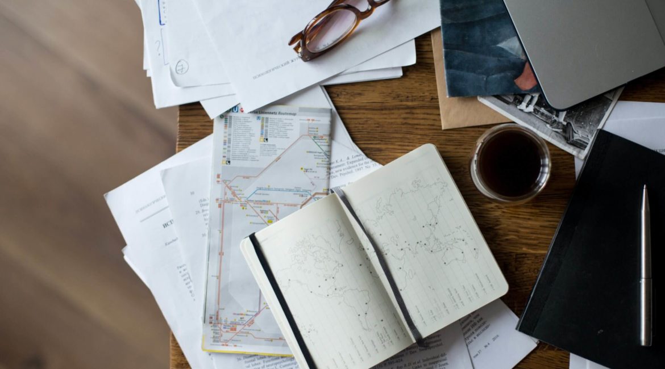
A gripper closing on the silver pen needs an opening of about 1 cm.
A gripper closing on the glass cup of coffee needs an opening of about 7 cm.
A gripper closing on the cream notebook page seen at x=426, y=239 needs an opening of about 9 cm.
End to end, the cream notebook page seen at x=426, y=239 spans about 14 cm.
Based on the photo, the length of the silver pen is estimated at 13 cm.
